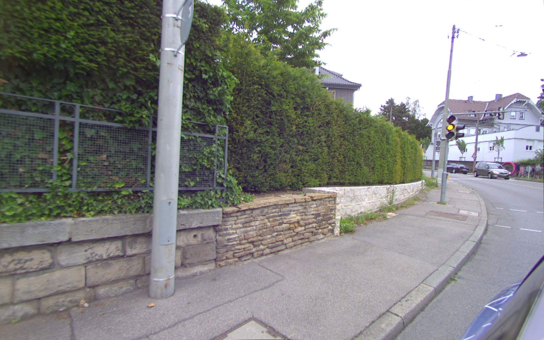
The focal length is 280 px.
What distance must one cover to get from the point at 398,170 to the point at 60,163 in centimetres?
1115

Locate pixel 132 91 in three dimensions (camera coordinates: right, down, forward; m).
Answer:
(-1.48, -0.79, 3.07)

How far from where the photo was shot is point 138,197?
3073 millimetres

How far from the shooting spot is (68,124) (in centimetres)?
272

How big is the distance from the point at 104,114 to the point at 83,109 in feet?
0.62

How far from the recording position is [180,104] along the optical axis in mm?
3418

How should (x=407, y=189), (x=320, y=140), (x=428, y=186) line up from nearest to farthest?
(x=320, y=140), (x=407, y=189), (x=428, y=186)

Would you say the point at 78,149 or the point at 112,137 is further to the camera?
the point at 112,137

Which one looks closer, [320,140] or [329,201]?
[329,201]

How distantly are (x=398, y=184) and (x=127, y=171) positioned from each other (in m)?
9.39

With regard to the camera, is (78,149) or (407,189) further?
(407,189)

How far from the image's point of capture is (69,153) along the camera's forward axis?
2648 mm

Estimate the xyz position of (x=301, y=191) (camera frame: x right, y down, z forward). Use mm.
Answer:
(683, 488, 5715)

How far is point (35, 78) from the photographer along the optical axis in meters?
2.58

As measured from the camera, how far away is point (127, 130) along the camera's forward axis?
9.96ft

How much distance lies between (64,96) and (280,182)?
11.6 feet

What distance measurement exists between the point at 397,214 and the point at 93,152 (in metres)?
7.37

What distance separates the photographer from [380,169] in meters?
9.53

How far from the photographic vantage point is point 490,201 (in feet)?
39.2

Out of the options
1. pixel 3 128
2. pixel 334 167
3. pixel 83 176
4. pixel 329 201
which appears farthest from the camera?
pixel 334 167

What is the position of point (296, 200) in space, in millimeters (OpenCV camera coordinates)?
(443, 519, 4481)

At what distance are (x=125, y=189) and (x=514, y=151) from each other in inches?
2191

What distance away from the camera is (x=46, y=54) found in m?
2.42
